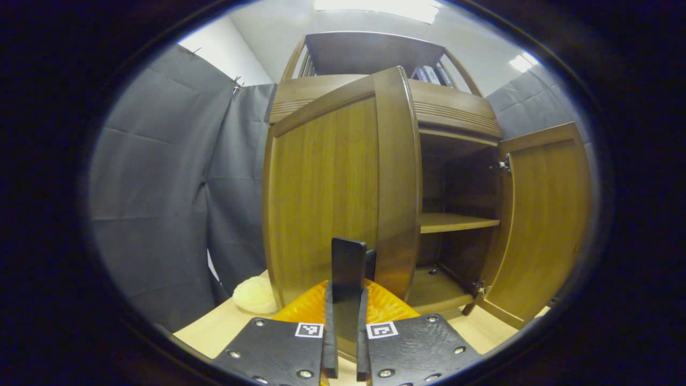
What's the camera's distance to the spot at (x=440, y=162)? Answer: 70.6 cm
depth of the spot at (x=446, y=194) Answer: 67.6 cm
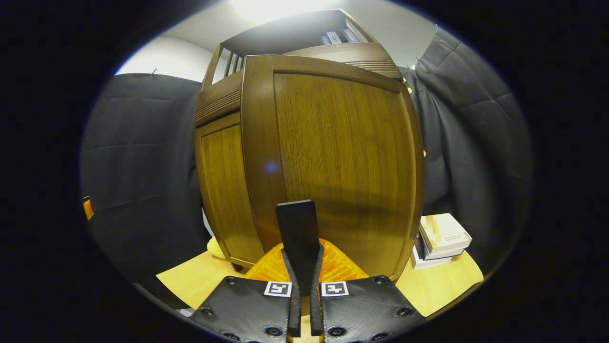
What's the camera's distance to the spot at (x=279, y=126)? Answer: 15.0 cm
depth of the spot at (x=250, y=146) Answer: 14.1 cm
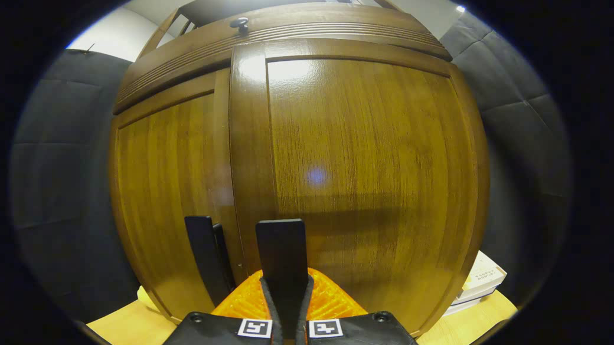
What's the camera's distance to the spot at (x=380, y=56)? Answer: 15.5 cm
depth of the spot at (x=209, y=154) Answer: 17.8 cm
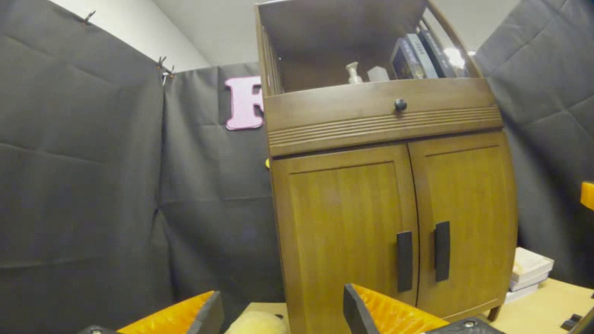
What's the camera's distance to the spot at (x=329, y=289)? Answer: 39.8 cm
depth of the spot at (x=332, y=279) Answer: 40.0 cm
